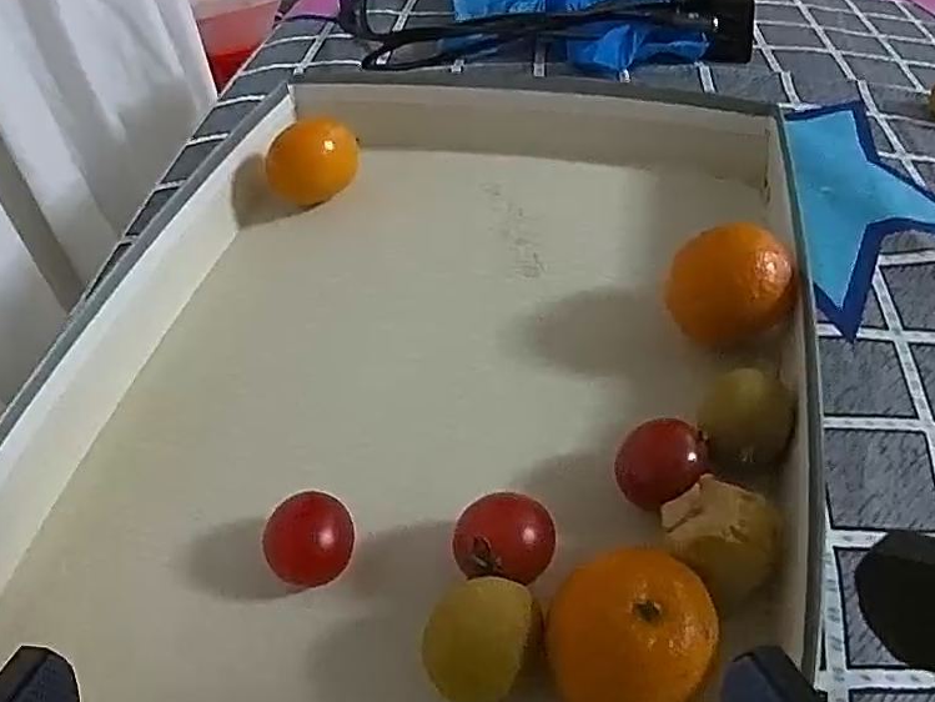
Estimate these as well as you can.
> Name the side of the small orange @ column 311, row 159 where the husked fruit @ column 727, row 541 isn't, right or left.
1: right
2: left
2
> Does nudging the big orange @ column 632, row 636 toward the right edge of the picture mean closing in on the greenish plum sideways?
1: yes
2: no
2
> To make the greenish plum's bounding box enclose the small orange @ column 311, row 159 as well, do you extend it on the right or left side?
1: left
2: right
1
> After spinning the image half a turn, is the cream tray @ column 179, row 234 on the left-hand side?
1: no
2: yes
1
> Going by the picture, should the big orange @ column 632, row 636 be shifted left or right to make it less off-centre?
1: right
2: left
2
